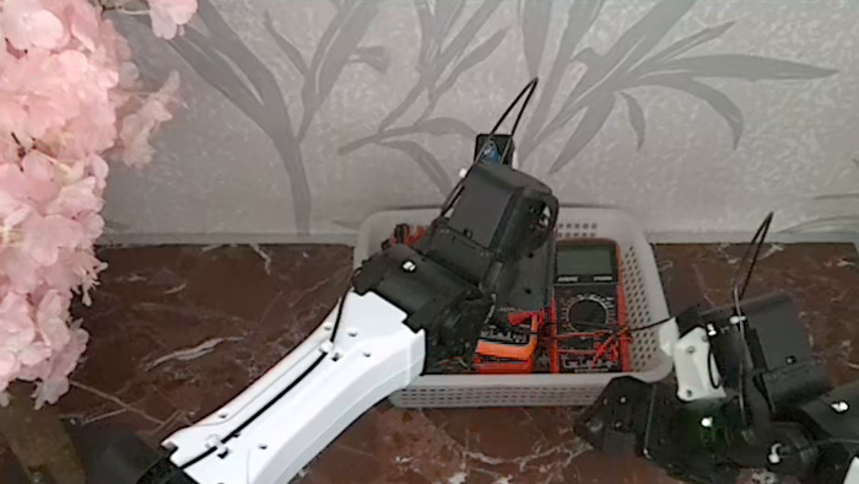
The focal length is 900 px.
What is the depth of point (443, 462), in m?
1.017
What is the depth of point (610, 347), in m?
0.999
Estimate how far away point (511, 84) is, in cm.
109.2
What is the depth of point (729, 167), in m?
1.196
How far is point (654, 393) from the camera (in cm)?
73.2
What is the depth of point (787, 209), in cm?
124.9
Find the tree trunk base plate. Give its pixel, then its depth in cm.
(49, 444), 90.6 cm
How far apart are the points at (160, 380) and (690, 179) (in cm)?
73.5
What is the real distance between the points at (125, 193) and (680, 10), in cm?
73.7
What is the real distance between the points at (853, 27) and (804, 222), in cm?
30.9
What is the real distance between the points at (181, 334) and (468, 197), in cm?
59.9
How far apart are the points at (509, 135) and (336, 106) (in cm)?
41.6
